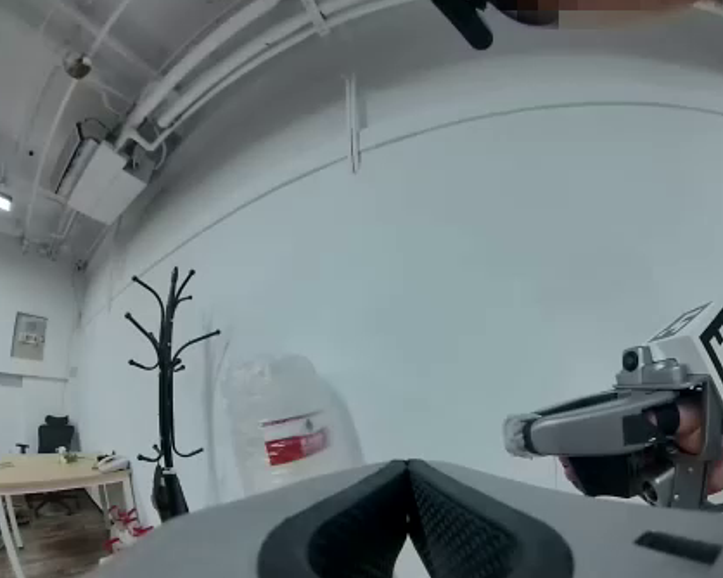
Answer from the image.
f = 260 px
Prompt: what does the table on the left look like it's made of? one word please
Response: wood

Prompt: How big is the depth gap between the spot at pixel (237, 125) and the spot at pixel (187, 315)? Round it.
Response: roughly 21 inches

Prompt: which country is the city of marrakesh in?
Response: morocco

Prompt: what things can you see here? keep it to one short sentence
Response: there's a black coat stand, a table, an office chair, a clear plastic item with a red label, ceiling pipes and some gripper parts.

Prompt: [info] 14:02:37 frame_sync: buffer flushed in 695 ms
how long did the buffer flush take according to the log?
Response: 695 ms

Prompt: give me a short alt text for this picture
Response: wide-angle view of a white-walled office from a gripper

